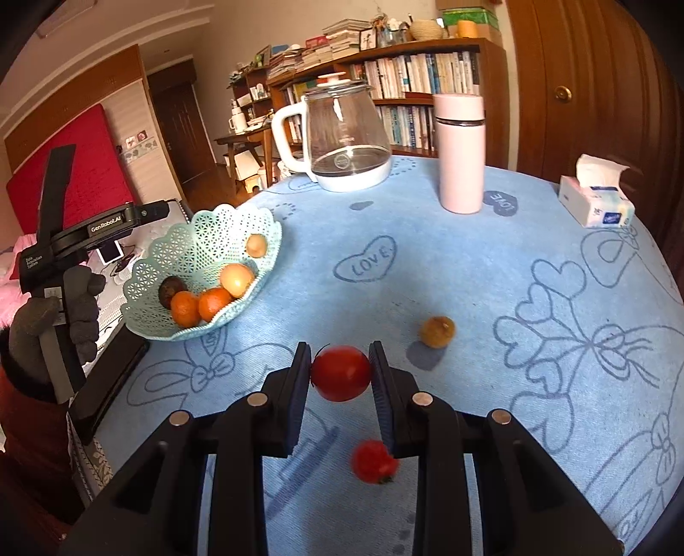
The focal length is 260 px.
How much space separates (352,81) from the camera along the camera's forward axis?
1.084 feet

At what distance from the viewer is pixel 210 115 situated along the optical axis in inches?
148.60

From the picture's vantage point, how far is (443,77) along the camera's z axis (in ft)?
2.505

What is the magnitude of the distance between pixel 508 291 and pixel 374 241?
16.3 cm

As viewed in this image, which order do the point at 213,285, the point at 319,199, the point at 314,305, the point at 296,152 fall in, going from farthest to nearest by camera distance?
the point at 296,152 → the point at 319,199 → the point at 213,285 → the point at 314,305

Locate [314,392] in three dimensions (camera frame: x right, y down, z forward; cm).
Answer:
(-2.0, 8.5, 18.8)

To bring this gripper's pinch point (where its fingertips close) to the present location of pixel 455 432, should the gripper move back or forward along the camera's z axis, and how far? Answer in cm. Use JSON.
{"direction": "back", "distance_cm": 7.1}

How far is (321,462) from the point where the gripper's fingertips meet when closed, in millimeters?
86

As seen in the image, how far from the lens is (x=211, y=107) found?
3532 mm

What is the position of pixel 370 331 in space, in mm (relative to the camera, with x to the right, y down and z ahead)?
(26, 43, 221)

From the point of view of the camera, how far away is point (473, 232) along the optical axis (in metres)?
0.288

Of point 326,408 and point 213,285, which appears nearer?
point 326,408

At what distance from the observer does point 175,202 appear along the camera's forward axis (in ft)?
6.551

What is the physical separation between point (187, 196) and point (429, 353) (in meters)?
4.448

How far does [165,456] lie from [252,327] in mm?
209

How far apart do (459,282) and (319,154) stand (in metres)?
0.308

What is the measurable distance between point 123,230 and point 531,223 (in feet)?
1.467

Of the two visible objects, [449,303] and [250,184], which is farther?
[250,184]

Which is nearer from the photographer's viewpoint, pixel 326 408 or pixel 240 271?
pixel 326 408

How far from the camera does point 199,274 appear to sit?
0.319 meters

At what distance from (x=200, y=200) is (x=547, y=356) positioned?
3852 mm

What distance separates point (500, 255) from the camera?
0.252 meters

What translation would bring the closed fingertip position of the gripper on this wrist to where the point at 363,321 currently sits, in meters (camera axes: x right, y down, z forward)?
(0.019, -0.001, 0.101)

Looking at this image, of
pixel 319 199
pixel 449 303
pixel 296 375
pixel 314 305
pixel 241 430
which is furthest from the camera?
pixel 319 199

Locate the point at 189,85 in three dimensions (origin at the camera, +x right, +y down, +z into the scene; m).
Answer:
(-3.152, -4.079, 3.634)

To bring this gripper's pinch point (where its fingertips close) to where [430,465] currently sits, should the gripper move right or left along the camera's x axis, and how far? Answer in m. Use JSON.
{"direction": "right", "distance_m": 0.020}

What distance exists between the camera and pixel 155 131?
2.491 metres
